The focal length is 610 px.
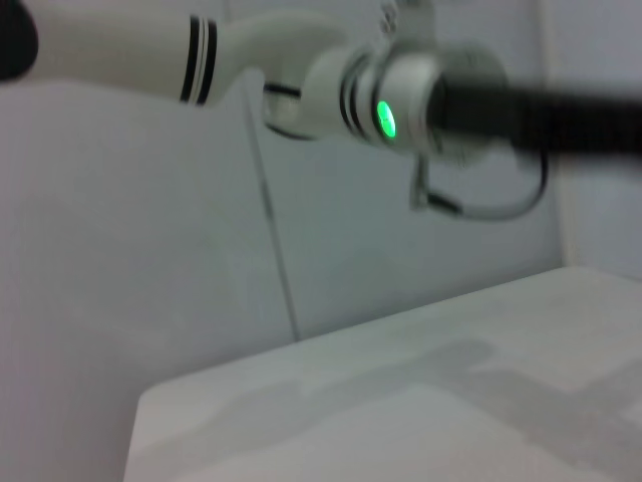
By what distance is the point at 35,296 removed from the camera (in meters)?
0.716

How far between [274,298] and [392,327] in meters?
0.157

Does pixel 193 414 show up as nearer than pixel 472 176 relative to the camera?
Yes

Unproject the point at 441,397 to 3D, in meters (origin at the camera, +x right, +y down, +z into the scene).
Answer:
(0.101, 0.137, 0.542)

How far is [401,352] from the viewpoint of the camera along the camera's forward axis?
658mm

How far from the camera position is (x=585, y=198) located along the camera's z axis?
31.23 inches

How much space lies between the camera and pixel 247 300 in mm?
774

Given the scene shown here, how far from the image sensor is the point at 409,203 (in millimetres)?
802

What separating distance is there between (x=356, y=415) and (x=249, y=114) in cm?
38.3

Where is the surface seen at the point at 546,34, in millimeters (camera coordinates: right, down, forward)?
(277, -264, 778)

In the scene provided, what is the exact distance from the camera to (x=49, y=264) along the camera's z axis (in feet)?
2.359

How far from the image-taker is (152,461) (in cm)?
53.5

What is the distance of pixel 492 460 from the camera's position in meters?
0.440

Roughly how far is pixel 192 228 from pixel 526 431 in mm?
453

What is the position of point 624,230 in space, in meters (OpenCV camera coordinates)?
(0.360, -0.015, 0.746)

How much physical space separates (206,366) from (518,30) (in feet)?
1.913

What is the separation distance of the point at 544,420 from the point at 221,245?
43.4cm

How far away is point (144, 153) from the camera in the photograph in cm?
71.9

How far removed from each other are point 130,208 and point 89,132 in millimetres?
97
